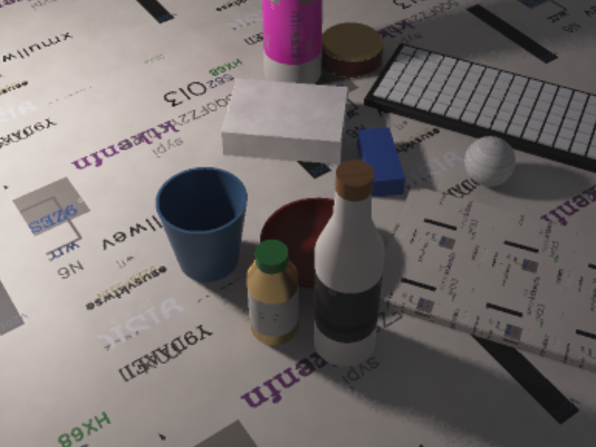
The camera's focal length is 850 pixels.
Of the two, the can at <352, 50> and the ball at <489, 161>, the farther is the can.
The picture puts the point at <519, 127> at a depth of 1016 mm.
Checking the box at <285, 121> against the point at <505, 337>, the farther from the camera turns out to be the box at <285, 121>.
The can at <352, 50> and the ball at <489, 161> are 264 mm apart.
Going straight from the point at <472, 129> to the box at <285, 121> covers 228 mm.
The real-world distance between the point at <483, 155> and the point at <350, 324> is approximately 287 mm.
The camera is separated from the point at <483, 155> by 935 mm.
